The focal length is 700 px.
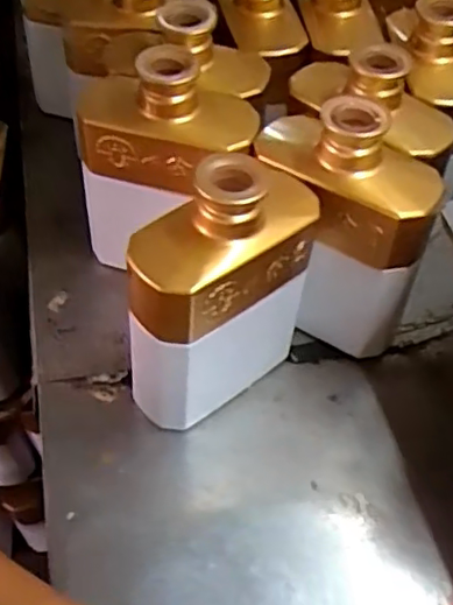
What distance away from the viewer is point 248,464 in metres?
0.433

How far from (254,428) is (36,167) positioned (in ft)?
0.994

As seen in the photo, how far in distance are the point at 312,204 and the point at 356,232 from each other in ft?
0.113

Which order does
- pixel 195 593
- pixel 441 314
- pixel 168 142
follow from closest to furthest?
pixel 195 593, pixel 168 142, pixel 441 314

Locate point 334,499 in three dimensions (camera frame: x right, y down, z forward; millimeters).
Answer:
(64, 115, 417)

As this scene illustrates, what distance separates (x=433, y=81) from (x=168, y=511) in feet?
1.060

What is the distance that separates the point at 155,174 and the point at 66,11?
0.700 feet

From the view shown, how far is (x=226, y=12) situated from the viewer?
517 millimetres

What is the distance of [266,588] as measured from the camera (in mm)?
382

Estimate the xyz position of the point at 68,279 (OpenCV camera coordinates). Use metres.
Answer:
(-0.118, -0.017, 0.524)

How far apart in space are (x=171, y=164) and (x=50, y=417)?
0.179 metres

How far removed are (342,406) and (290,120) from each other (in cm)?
18.6

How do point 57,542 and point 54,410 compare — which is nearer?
point 57,542

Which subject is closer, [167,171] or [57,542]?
[57,542]

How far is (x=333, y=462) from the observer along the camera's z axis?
432 mm

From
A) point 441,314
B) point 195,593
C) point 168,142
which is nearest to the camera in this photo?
point 195,593

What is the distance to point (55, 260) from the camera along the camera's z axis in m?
0.535

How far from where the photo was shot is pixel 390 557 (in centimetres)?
39.5

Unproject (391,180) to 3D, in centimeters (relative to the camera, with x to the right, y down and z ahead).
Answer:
(9.3, -6.9, 39.6)

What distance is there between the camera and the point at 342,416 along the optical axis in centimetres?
45.4

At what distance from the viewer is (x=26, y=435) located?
713mm

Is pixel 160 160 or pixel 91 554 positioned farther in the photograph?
pixel 160 160

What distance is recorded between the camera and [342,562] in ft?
1.283
